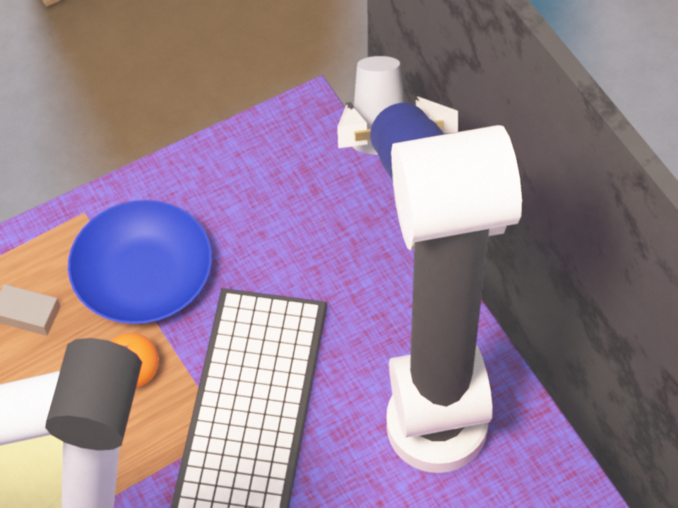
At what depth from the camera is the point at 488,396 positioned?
1651 millimetres

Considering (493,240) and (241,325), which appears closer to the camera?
(241,325)

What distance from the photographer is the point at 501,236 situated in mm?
1926

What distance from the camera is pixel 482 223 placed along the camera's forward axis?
1327mm

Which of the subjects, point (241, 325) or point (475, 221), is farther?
point (241, 325)

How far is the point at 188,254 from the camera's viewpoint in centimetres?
188.7

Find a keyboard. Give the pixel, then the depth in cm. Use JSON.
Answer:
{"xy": [251, 402], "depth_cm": 177.9}

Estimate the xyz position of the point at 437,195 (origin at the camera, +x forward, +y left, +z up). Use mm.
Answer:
(1302, -84, 50)

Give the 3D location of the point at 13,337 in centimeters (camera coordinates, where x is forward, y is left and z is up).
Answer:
(184.4, 39.2, -10.1)

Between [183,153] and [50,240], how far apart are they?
206 mm

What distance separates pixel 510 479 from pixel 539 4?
1.64 metres

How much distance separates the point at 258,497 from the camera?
1715 mm

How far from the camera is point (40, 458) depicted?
1.76m

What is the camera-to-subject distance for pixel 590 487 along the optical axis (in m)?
1.73

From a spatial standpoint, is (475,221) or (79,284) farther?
(79,284)

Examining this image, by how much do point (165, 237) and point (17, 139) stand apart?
1.21m

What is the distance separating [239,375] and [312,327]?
10.6 cm

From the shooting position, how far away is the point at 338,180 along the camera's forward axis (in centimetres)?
195.3

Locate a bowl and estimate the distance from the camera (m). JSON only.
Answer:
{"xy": [139, 262], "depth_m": 1.890}
